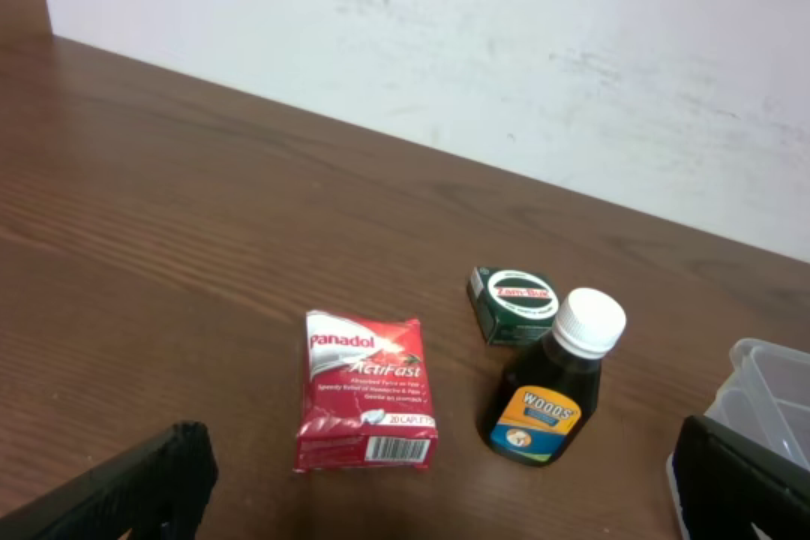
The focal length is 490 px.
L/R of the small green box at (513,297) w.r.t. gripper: right
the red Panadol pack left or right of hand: left
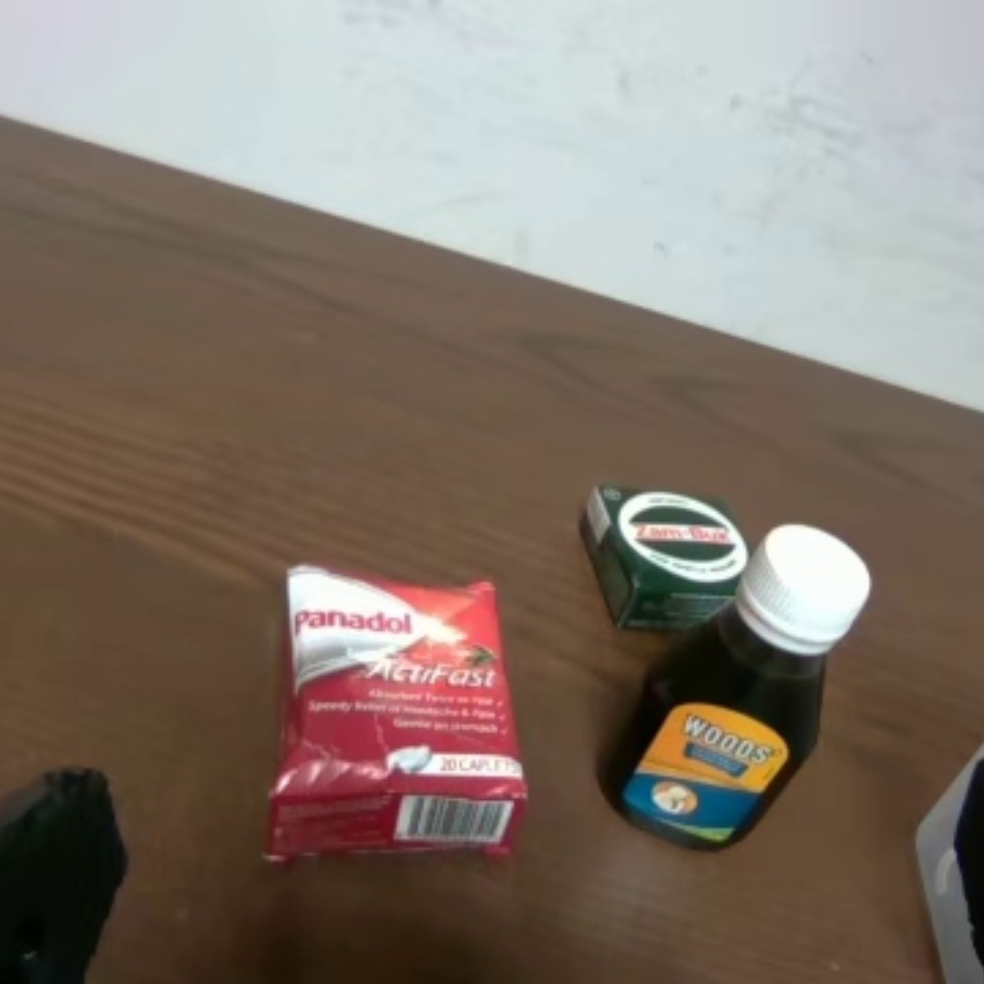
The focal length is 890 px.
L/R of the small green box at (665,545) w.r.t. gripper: right
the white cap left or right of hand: right
